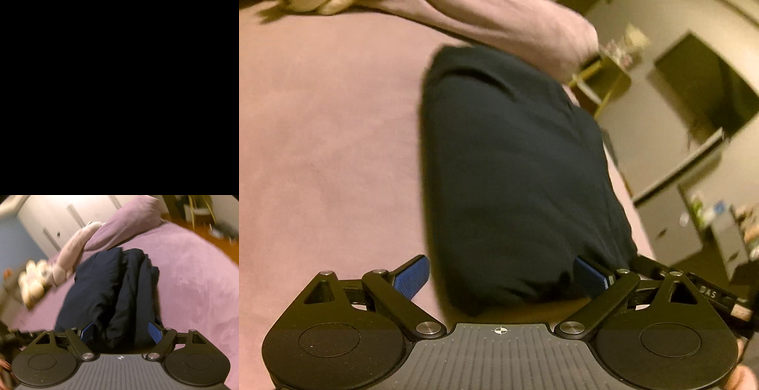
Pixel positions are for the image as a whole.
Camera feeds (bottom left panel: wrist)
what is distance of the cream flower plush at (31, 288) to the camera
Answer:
Close to 80.2 centimetres.
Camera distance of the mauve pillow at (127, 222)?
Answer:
Estimated at 56.0 centimetres.
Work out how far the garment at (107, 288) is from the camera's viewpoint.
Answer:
About 18.6 centimetres from the camera.
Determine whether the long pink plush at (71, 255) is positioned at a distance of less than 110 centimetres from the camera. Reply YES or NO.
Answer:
YES
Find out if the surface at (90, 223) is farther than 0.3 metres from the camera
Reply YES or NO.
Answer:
YES
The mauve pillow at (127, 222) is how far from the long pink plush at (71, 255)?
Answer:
roughly 45.0 centimetres
